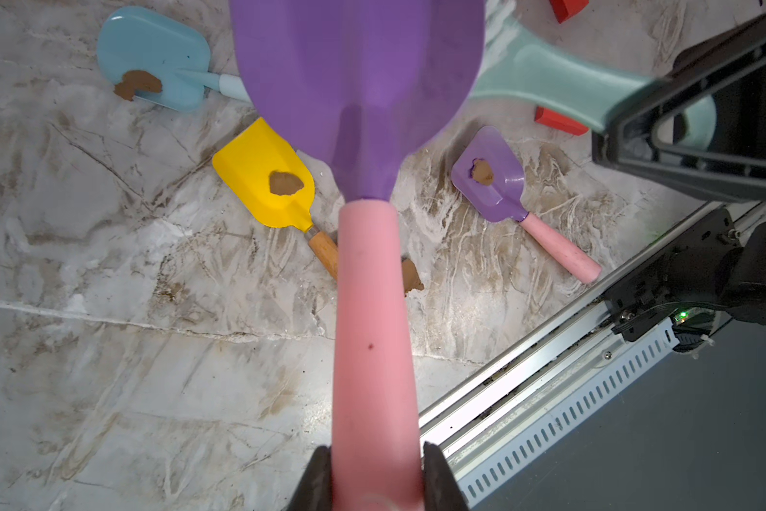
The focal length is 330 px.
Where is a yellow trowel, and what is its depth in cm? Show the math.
Pixel: (256, 163)
Endpoints: (265, 225), (314, 183)
Span in the image = √((314 - 265)² + (225 - 183)²) = 65 px
True span ≈ 6.1 cm
Depth = focal length · true span / span in the image = 330 · 6.1 / 65 = 31.0 cm
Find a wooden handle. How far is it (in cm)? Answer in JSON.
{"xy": [321, 242], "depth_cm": 31.8}
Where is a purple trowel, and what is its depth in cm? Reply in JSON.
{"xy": [496, 197], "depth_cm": 36.0}
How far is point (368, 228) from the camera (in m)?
0.09
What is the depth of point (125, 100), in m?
0.30
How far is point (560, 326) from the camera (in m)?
0.40
